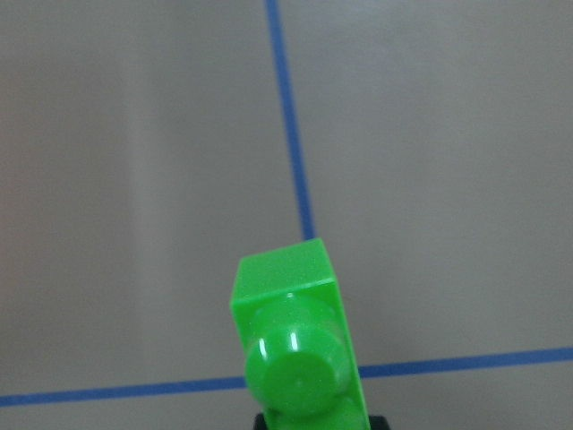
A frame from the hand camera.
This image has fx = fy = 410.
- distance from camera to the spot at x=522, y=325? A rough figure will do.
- approximately 0.30 metres
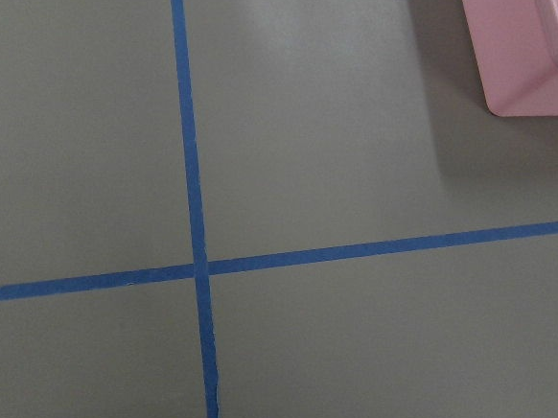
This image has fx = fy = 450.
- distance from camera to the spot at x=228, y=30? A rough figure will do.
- approximately 0.38 metres
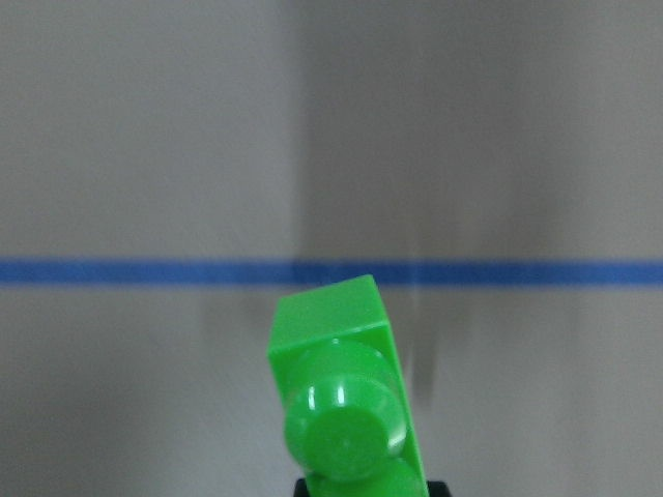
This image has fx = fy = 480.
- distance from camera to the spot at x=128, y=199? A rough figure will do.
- approximately 0.20 metres
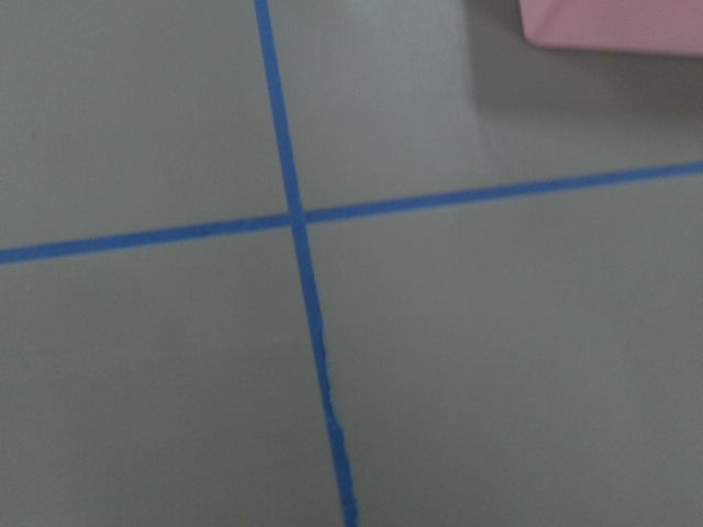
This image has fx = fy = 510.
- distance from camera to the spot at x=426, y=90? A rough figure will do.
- approximately 0.39 metres
